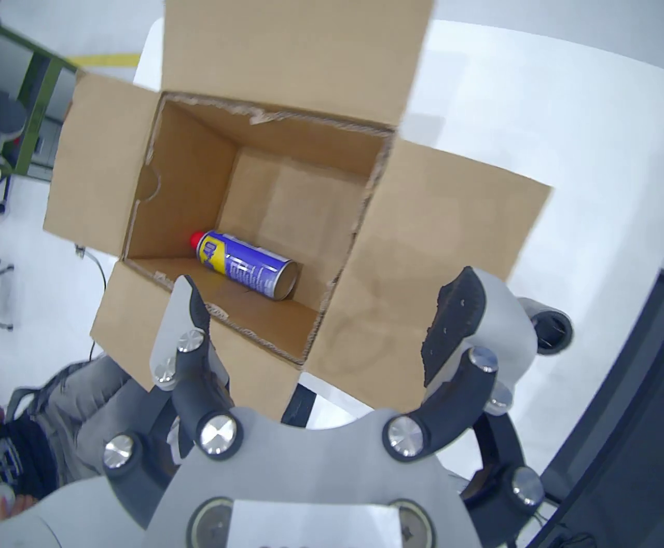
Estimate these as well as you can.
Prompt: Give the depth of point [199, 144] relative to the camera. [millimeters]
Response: 374

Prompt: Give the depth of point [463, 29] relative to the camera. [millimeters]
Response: 308

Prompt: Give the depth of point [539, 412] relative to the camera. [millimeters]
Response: 303

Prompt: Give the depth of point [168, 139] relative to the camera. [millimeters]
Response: 331

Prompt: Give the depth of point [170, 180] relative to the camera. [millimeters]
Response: 358

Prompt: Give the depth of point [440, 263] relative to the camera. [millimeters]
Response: 197

